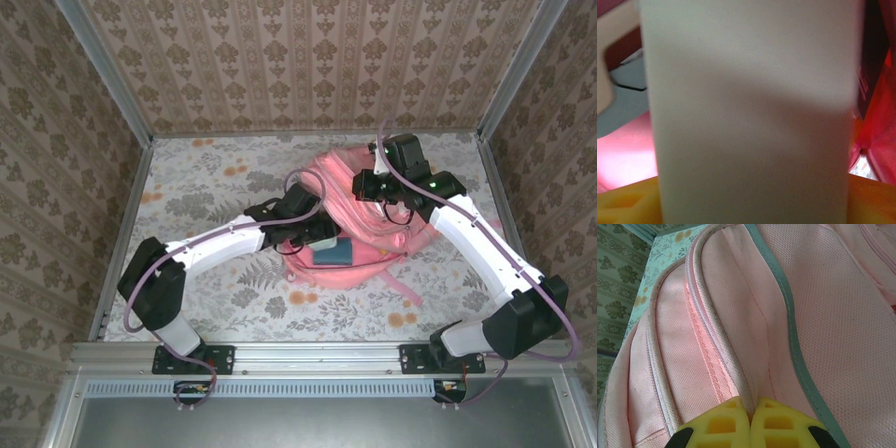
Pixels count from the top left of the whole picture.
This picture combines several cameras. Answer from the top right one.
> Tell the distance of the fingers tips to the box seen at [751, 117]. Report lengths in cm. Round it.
Around 5 centimeters to the box seen at [751, 117].
